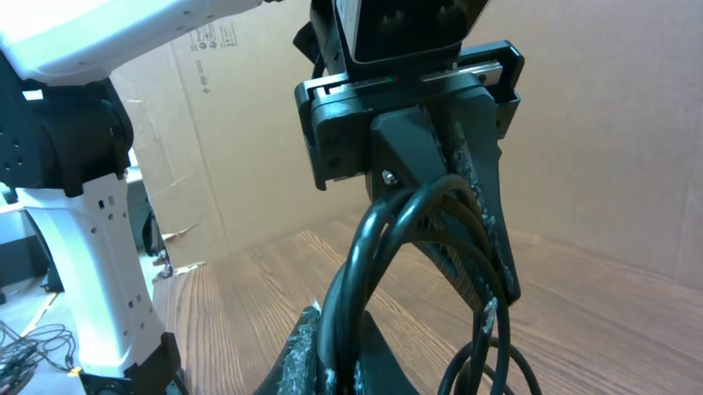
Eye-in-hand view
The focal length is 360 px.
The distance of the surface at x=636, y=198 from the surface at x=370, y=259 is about seventy centimetres.
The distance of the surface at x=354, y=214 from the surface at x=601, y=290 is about sixty-six centimetres.
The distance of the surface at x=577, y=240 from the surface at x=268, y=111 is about seventy-seven centimetres.
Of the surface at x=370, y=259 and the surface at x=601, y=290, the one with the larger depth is the surface at x=601, y=290.
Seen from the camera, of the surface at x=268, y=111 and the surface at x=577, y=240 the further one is the surface at x=268, y=111.
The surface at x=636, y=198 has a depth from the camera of fifty-nine centimetres.
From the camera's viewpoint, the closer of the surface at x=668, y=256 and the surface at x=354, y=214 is the surface at x=668, y=256.
